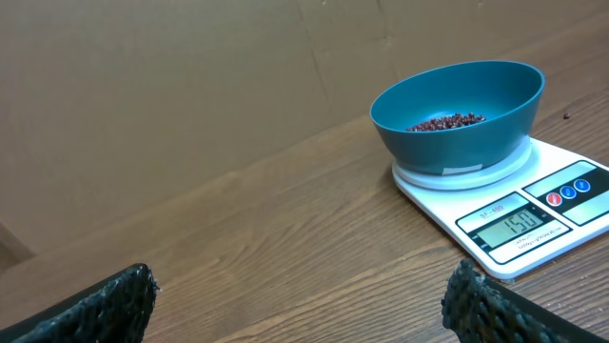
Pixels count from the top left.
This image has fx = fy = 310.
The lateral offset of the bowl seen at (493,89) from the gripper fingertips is 0.22 metres to the right.
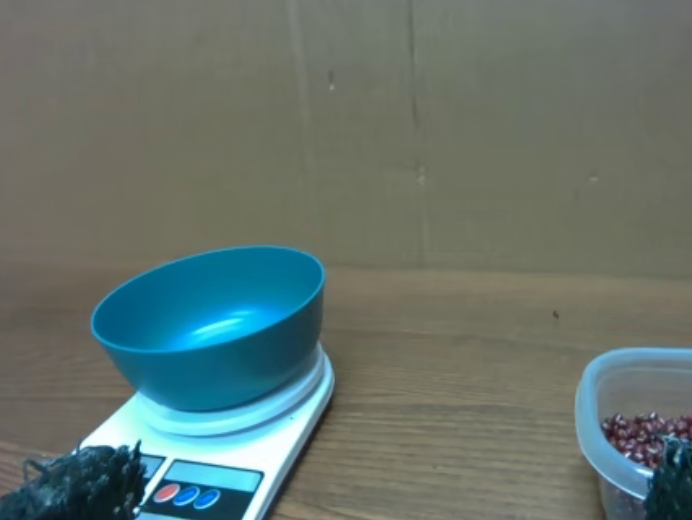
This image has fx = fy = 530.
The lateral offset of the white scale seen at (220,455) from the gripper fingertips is 0.12 metres to the left.
